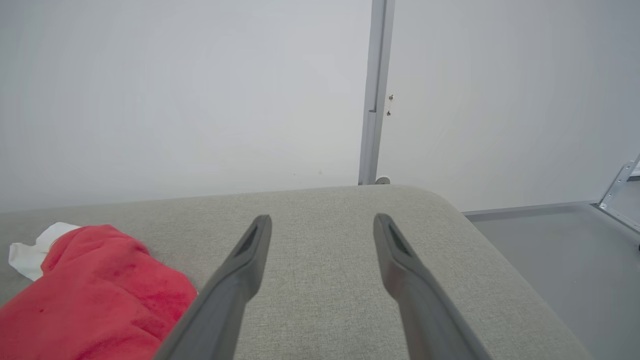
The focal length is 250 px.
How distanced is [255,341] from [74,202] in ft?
2.006

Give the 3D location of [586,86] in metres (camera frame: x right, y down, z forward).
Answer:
(0.750, -0.264, 0.679)

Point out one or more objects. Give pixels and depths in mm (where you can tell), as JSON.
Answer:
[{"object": "garment", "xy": [93, 296], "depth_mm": 201}, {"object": "grey floor", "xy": [567, 260]}, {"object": "metal post", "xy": [373, 87], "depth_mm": 570}, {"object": "pale wall", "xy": [195, 96], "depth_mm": 499}]

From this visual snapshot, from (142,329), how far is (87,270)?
0.087m

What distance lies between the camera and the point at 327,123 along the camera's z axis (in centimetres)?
57.5

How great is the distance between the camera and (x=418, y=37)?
553 mm

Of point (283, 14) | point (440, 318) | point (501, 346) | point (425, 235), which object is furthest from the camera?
point (283, 14)

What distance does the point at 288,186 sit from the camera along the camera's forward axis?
2.081 feet

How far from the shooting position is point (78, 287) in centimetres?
20.6

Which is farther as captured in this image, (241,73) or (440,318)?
(241,73)

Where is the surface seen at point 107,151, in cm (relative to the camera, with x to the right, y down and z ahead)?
(-45.2, -6.1, 51.7)

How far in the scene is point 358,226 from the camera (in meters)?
0.373

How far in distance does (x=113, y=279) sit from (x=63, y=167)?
0.474 m

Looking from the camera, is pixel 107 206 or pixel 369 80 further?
pixel 369 80

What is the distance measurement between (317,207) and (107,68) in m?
0.467

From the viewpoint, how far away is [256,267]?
0.087 metres

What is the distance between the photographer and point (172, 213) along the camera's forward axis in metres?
0.393

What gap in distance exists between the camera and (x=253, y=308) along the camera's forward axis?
0.257m
